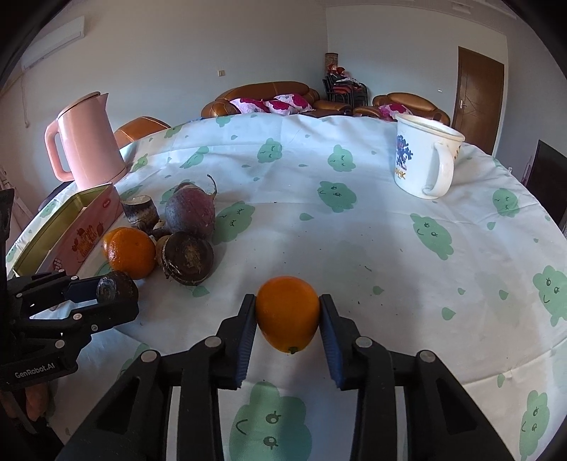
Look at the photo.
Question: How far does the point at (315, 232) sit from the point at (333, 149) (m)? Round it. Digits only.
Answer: 0.20

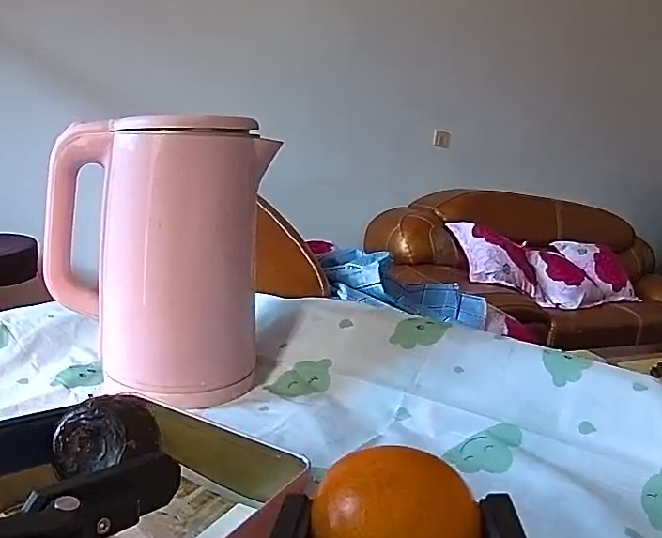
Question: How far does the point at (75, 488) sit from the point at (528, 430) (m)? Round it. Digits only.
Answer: 0.36

